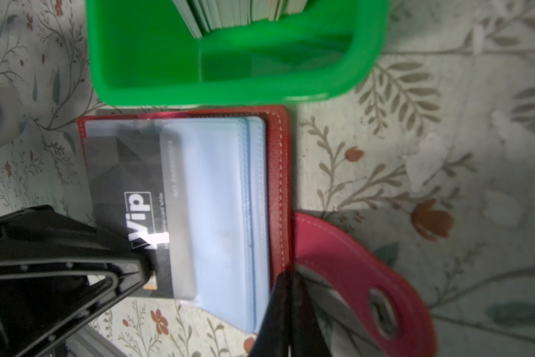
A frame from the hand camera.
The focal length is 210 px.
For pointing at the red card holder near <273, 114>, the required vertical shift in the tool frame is up.
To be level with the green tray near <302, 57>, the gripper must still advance 3.0 centimeters.
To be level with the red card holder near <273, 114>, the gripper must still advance 2.1 centimeters.
